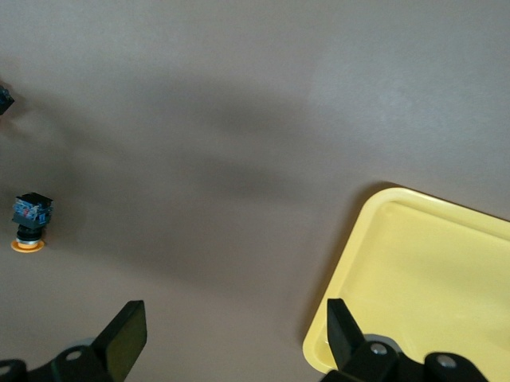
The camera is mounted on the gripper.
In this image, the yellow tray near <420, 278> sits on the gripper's right.
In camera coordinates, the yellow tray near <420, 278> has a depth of 369 mm.
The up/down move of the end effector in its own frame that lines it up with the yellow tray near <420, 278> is 67 mm down.
